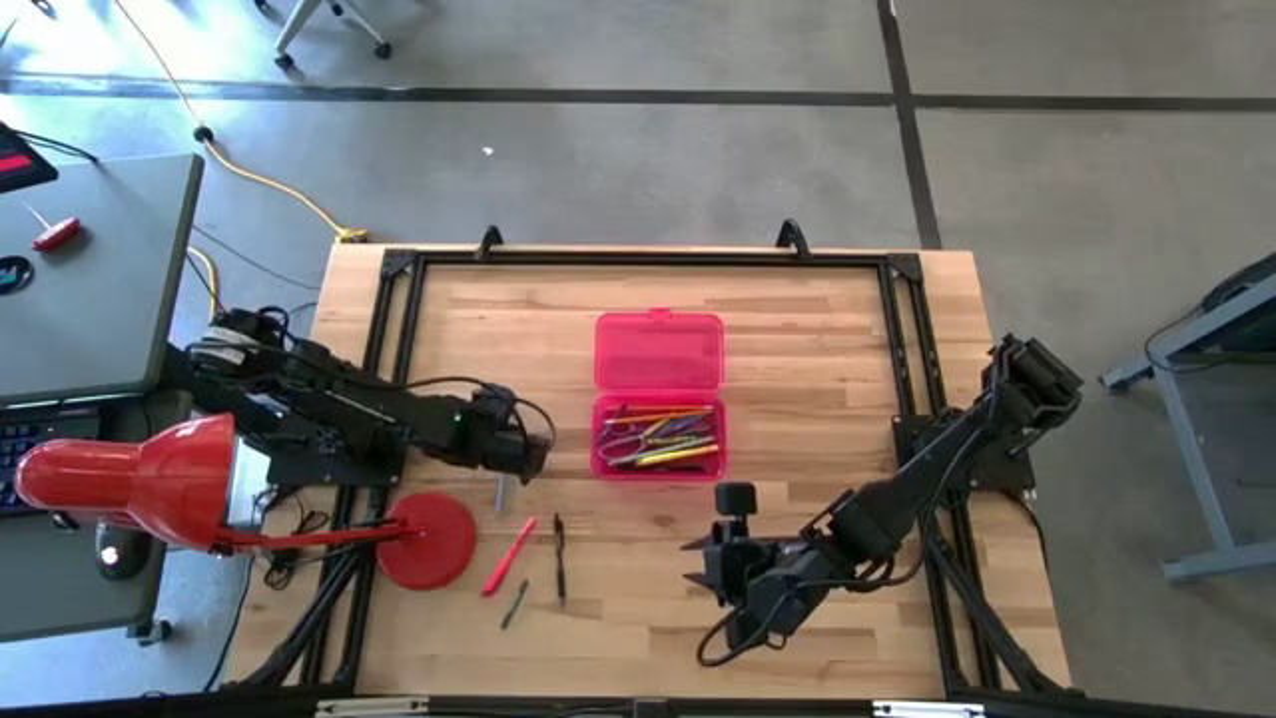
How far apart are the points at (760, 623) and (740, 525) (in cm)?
11.1
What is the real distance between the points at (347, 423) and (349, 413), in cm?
1.4
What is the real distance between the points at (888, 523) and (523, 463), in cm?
45.9
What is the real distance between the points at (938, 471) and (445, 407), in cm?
57.0
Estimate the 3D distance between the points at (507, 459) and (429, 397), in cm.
13.2
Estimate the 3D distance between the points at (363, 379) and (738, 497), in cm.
45.7
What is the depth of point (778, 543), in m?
0.706
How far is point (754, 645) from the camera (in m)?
0.713
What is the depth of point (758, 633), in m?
0.723
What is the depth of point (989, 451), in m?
0.620
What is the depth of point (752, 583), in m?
0.689
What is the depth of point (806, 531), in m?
0.649
